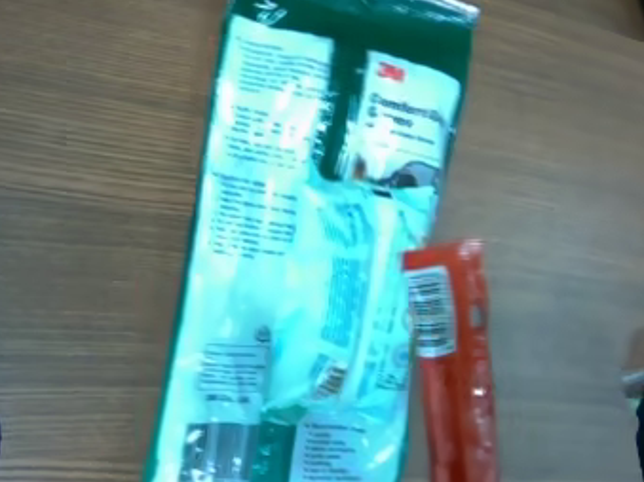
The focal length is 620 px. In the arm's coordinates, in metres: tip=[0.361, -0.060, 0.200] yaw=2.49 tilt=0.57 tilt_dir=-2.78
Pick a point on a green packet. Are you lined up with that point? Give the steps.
Green packet: at (318, 232)
Spot straight below the gripper: (172, 272)
Offset right in the picture: about 0.061 m
Offset up in the picture: about 0.021 m
Picture right, in the arm's axes = (cos(yaw), sin(yaw)) = (cos(2.49), sin(2.49)) = (-0.795, 0.606)
Picture up, in the arm's axes = (-sin(yaw), cos(yaw)) = (-0.606, -0.795)
Move = offset right * picture right + offset up * picture up = 0.061 * (-0.795, 0.606) + 0.021 * (-0.606, -0.795) = (-0.061, 0.020) m
New position = tip + move = (0.361, -0.060) + (-0.061, 0.020) = (0.300, -0.040) m
Length of the move = sqrt((-0.061)^2 + 0.020^2) = 0.064 m
Lined up (within 0.02 m)? 0.064 >= 0.02, so no
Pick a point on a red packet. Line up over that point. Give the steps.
Red packet: at (456, 403)
Spot straight below the gripper: (172, 272)
Offset right in the picture: about 0.096 m
Offset up in the picture: about -0.042 m
Picture right, in the arm's axes = (cos(yaw), sin(yaw)) = (cos(2.49), sin(2.49)) = (-0.795, 0.606)
Picture up, in the arm's axes = (-sin(yaw), cos(yaw)) = (-0.606, -0.795)
Move = offset right * picture right + offset up * picture up = 0.096 * (-0.795, 0.606) + (-0.042) * (-0.606, -0.795) = (-0.051, 0.092) m
New position = tip + move = (0.361, -0.060) + (-0.051, 0.092) = (0.310, 0.032) m
Length of the move = sqrt((-0.051)^2 + 0.092^2) = 0.105 m
Lined up before moving (within 0.02 m)? 0.105 >= 0.02, so no
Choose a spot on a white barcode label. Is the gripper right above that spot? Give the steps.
White barcode label: at (432, 314)
Spot straight below the gripper: (172, 272)
Offset right in the picture: about 0.087 m
Offset up in the picture: about -0.008 m
Picture right, in the arm's axes = (cos(yaw), sin(yaw)) = (cos(2.49), sin(2.49)) = (-0.795, 0.606)
Picture up, in the arm's axes = (-sin(yaw), cos(yaw)) = (-0.606, -0.795)
Move = offset right * picture right + offset up * picture up = 0.087 * (-0.795, 0.606) + (-0.008) * (-0.606, -0.795) = (-0.064, 0.059) m
New position = tip + move = (0.361, -0.060) + (-0.064, 0.059) = (0.297, -0.001) m
Length of the move = sqrt((-0.064)^2 + 0.059^2) = 0.087 m
Lined up (within 0.02 m)? 0.087 >= 0.02, so no
